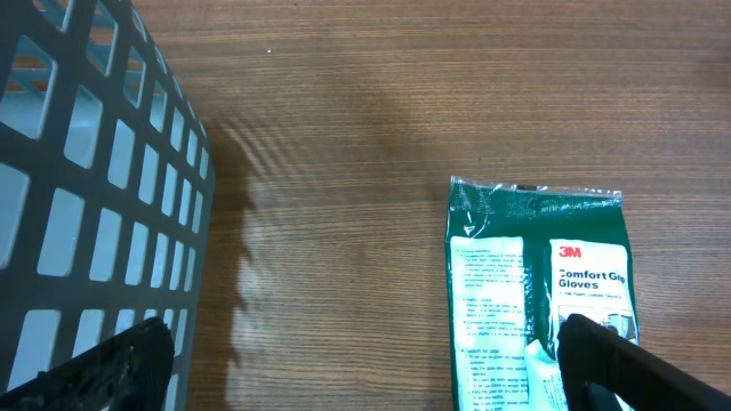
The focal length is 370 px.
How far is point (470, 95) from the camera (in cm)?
31.9
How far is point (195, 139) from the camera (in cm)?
23.7
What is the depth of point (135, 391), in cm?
7.8
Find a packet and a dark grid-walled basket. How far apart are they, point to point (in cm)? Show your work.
Packet: pixel (537, 247), depth ≈ 26.8 cm
Dark grid-walled basket: pixel (107, 178), depth ≈ 14.4 cm
Offset across the image ≈ 22.9 cm
Depth offset = 26.8 - 14.4 = 12.4 cm
Straight-line distance = √(offset across the image² + depth offset²) = √(22.9² + 12.4²) = 26.0 cm
